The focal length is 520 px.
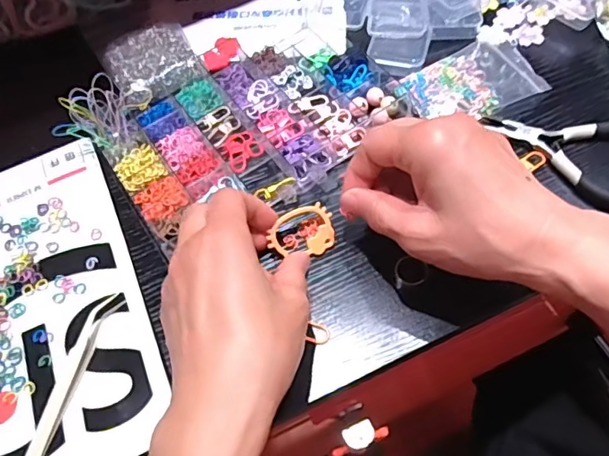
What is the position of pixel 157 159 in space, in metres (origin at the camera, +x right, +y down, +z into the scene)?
(-0.109, -0.051, 0.385)

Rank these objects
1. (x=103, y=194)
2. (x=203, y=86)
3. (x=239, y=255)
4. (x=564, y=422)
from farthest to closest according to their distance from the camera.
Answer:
(x=564, y=422) > (x=203, y=86) > (x=103, y=194) > (x=239, y=255)

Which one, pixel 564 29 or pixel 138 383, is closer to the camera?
pixel 138 383

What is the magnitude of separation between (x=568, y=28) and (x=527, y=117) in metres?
0.097

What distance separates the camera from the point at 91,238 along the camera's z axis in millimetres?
360

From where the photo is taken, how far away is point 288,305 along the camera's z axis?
0.866 ft

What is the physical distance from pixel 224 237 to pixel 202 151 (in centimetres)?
14.1

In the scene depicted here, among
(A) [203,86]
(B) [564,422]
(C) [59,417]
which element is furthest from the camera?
(B) [564,422]

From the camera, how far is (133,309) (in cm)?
33.0

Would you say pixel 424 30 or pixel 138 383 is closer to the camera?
pixel 138 383

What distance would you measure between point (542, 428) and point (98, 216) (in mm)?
459

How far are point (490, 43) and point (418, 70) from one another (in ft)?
0.233

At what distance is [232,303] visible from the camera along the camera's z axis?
25.0cm

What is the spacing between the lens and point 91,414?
0.300 m

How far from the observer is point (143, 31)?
17.56 inches

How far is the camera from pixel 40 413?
0.993 ft

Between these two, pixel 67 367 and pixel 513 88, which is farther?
pixel 513 88

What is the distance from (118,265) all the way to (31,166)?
0.383 feet

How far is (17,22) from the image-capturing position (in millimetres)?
460

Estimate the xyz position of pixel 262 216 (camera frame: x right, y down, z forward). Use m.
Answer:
(-0.026, -0.007, 0.328)

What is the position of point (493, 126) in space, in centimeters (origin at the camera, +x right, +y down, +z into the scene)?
(13.7, -7.4, 37.6)

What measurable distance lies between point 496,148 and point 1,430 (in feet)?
1.042

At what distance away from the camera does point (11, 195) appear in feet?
1.250
